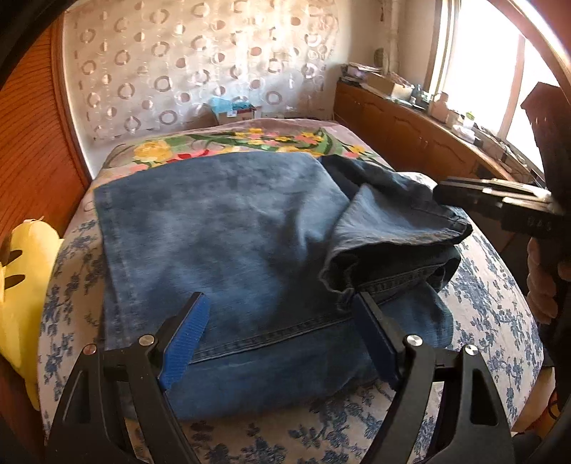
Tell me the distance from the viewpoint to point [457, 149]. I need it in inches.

About 36.4 inches.

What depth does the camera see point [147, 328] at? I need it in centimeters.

12.6 centimeters.

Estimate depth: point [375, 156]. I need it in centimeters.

Close to 104.5 centimeters.

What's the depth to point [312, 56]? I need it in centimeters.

Point [312, 56] sits about 141.6 centimeters away.

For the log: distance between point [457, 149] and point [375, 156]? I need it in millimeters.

My estimate is 581 millimeters.

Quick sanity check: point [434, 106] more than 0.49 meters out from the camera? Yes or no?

yes

